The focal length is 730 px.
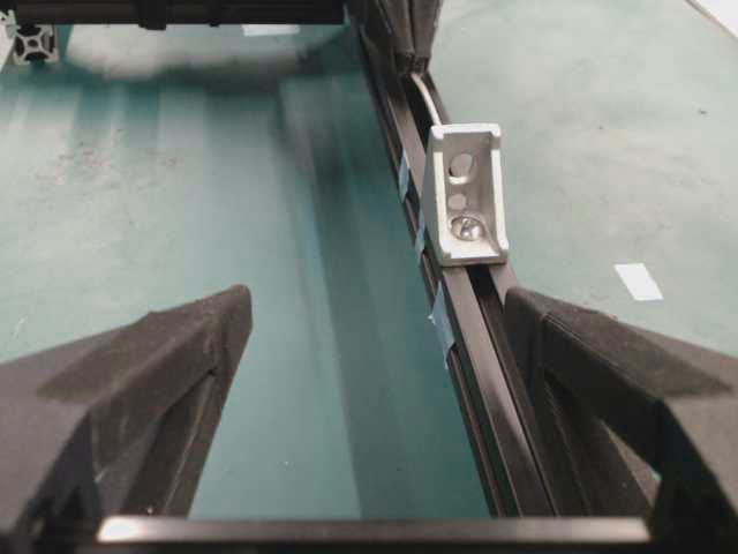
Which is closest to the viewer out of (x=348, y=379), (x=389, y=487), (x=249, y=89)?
(x=389, y=487)

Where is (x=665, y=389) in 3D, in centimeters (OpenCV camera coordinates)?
(4.1, 1.6, 9.7)

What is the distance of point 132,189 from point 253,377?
10.4 centimetres

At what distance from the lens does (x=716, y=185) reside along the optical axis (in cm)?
29.5

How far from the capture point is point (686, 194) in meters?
0.291

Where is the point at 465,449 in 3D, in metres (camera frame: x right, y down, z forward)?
(0.029, 0.048, 0.199)

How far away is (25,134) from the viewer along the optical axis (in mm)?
302

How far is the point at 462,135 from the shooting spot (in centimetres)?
20.3

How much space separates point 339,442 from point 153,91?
202mm

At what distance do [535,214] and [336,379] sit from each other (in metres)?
0.110

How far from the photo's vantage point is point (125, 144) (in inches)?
11.78

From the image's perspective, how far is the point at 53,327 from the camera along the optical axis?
0.226 m

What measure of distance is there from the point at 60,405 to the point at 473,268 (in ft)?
0.441

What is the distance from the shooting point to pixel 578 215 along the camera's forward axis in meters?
0.278

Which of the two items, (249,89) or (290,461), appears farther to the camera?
(249,89)

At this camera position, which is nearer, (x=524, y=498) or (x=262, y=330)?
(x=524, y=498)

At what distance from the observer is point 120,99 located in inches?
12.79

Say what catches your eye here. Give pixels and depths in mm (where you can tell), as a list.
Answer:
- wire (428, 98)
- fitting (467, 196): 216 mm
